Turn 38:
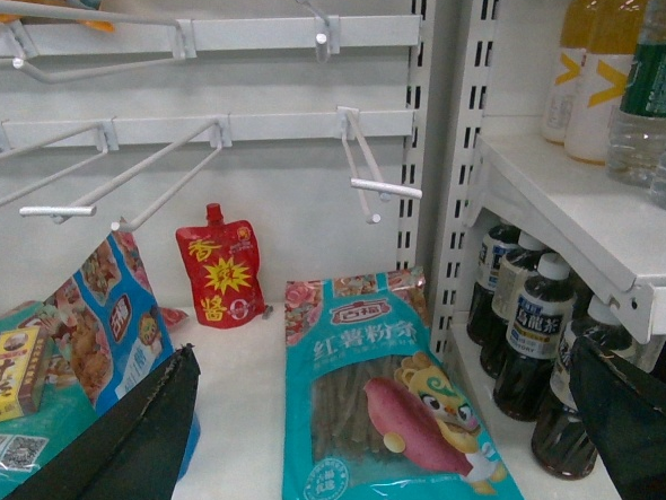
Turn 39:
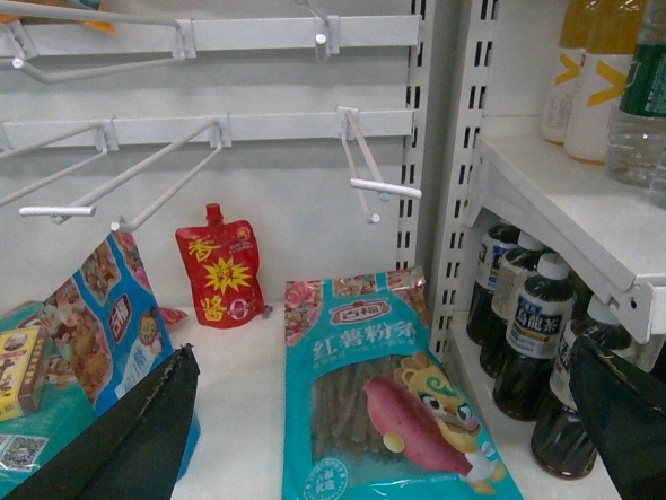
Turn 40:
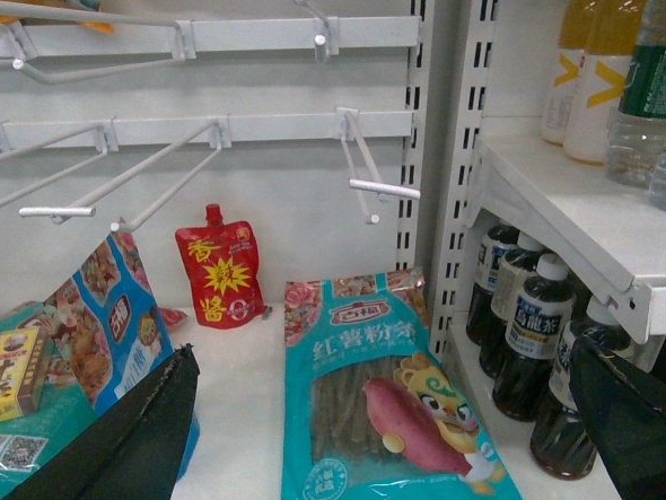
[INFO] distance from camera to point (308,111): 55 centimeters
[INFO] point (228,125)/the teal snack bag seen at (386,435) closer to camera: the teal snack bag seen at (386,435)
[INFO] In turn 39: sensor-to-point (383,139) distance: 57 centimeters
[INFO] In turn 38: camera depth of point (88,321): 33 centimeters
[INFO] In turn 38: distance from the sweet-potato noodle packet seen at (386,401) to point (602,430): 37 centimeters
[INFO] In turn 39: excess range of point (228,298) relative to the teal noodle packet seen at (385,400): 17 centimeters
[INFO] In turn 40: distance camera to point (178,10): 48 centimeters
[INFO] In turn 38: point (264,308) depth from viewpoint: 65 centimeters
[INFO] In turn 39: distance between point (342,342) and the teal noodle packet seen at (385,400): 11 centimeters
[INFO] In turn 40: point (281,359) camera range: 57 centimeters
